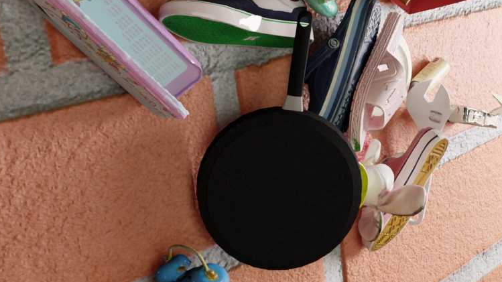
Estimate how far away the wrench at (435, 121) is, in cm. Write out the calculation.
Edge pixels: (413, 81), (419, 223)
Physical span across the line of sight: about 25.7 cm
Span in the image = sqrt((419 - 413)^2 + (223 - 81)^2) = 142 px
Focal length: about 610 px
Depth = focal length * physical span / span in the image = 610 * 25.7 / 142 = 110.4 cm
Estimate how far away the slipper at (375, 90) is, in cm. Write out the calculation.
Edge pixels: (403, 16), (350, 141)
Physical span across the line of sight: about 20.8 cm
Span in the image = sqrt((403 - 350)^2 + (141 - 16)^2) = 136 px
Depth = focal length * physical span / span in the image = 610 * 20.8 / 136 = 93.3 cm
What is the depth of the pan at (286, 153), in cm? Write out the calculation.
Edge pixels: (302, 11), (300, 266)
Physical span across the line of sight: about 34.2 cm
Span in the image = sqrt((302 - 300)^2 + (266 - 11)^2) = 255 px
Depth = focal length * physical span / span in the image = 610 * 34.2 / 255 = 81.8 cm
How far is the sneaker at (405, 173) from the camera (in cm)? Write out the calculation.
Edge pixels: (427, 128), (373, 250)
Physical span across the line of sight: about 23.0 cm
Span in the image = sqrt((427 - 373)^2 + (250 - 128)^2) = 133 px
Depth = focal length * physical span / span in the image = 610 * 23.0 / 133 = 105.5 cm
